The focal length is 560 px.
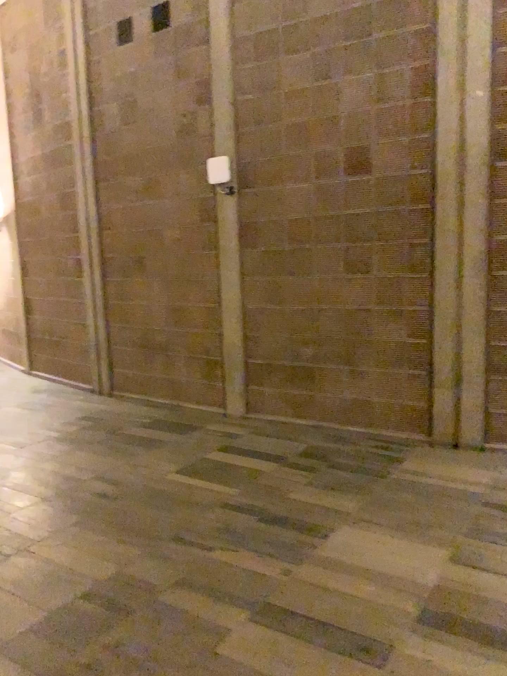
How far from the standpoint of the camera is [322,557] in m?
2.80

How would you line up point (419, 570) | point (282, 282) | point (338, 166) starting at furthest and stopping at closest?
point (282, 282), point (338, 166), point (419, 570)

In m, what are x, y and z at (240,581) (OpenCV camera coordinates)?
(-0.06, 1.17, 2.62)

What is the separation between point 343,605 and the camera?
2.41 metres

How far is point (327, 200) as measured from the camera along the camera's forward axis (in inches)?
179

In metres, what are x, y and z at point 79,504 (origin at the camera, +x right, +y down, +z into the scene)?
(-1.08, 1.08, 3.49)

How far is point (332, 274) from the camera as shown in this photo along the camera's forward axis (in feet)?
15.1

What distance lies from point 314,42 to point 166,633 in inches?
165

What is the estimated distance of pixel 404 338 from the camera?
4379 millimetres

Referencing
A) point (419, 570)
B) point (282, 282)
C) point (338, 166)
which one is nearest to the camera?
point (419, 570)

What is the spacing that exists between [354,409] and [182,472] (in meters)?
1.55

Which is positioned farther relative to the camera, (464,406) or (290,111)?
(290,111)

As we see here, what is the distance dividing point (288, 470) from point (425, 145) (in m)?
2.56

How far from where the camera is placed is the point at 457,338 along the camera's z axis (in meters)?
4.18

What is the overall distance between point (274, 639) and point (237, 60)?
436 centimetres

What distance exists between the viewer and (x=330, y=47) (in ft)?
14.3

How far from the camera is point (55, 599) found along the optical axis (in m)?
2.53

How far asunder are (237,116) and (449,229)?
6.75 feet

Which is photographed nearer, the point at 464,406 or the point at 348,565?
the point at 348,565

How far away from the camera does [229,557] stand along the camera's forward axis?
111 inches

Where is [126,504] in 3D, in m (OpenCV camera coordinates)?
(-0.78, 1.08, 3.47)

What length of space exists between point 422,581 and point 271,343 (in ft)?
8.90

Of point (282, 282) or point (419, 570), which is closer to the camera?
point (419, 570)
